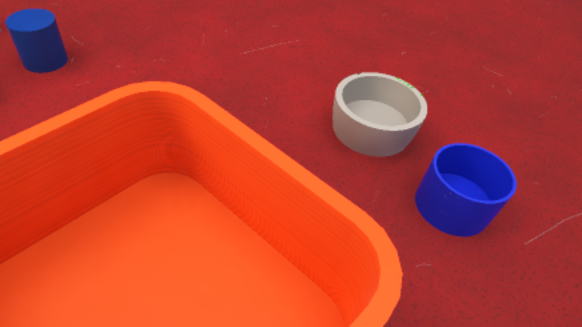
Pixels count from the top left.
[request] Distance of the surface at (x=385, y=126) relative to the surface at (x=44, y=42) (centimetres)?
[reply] 25
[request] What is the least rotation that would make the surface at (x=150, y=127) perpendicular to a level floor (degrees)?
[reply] 0
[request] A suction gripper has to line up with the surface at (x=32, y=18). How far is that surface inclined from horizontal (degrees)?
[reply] 0
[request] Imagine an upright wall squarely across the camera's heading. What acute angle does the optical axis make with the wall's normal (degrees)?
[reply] 46
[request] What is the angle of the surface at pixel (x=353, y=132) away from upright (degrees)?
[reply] 6
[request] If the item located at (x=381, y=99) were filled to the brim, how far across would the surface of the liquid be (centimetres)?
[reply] 5
